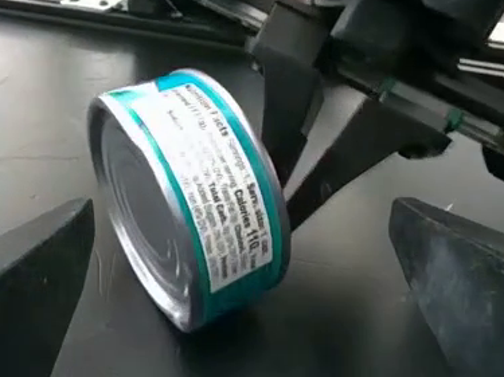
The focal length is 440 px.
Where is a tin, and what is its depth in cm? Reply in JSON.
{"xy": [191, 216], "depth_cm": 11.5}
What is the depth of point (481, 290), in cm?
7.6
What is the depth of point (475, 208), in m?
0.210
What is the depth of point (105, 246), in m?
0.188
